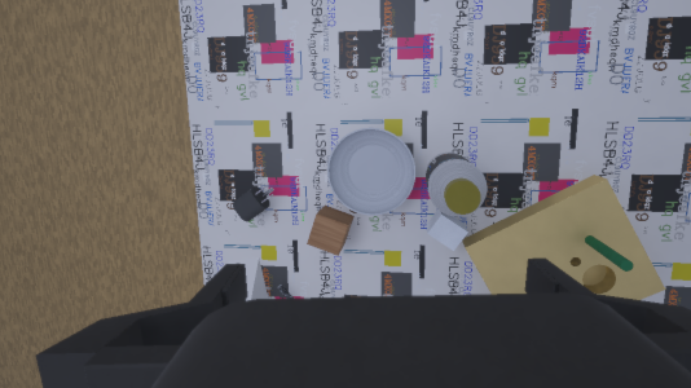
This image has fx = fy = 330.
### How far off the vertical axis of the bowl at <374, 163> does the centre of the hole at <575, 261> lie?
approximately 25 centimeters

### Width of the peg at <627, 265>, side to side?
approximately 1 centimeter

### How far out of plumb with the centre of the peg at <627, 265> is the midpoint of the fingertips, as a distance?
approximately 22 centimeters

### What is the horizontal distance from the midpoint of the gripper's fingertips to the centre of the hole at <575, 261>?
approximately 22 centimeters

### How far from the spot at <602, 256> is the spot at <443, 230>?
approximately 17 centimeters

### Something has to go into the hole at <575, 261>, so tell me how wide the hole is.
approximately 1 centimeter

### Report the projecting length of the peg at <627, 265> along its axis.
approximately 6 centimeters

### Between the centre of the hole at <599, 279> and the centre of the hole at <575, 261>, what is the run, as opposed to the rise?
approximately 3 centimeters

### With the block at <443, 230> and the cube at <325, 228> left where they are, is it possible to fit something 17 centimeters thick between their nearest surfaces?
no

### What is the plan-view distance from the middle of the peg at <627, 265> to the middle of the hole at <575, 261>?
approximately 3 centimeters

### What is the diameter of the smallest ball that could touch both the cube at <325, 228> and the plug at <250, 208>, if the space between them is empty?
approximately 6 centimeters

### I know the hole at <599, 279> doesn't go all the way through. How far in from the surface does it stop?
approximately 2 centimeters

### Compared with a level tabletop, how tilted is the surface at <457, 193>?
approximately 0°

